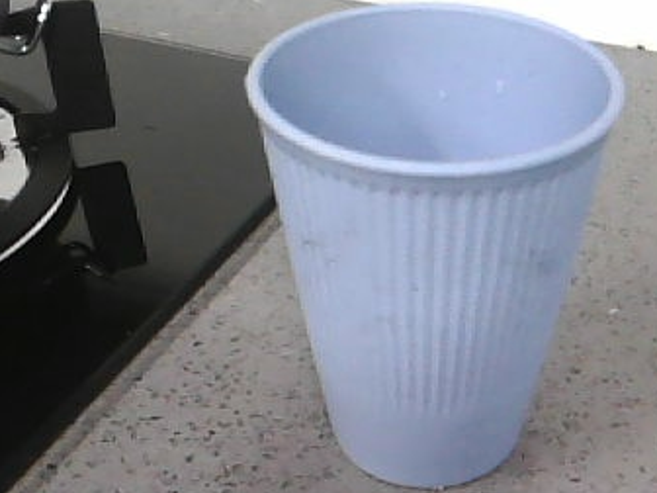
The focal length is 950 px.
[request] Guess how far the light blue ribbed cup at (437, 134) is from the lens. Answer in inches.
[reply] 10 in
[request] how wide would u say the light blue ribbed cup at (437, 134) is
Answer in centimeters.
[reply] 7 cm
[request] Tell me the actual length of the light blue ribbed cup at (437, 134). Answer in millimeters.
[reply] 112 mm
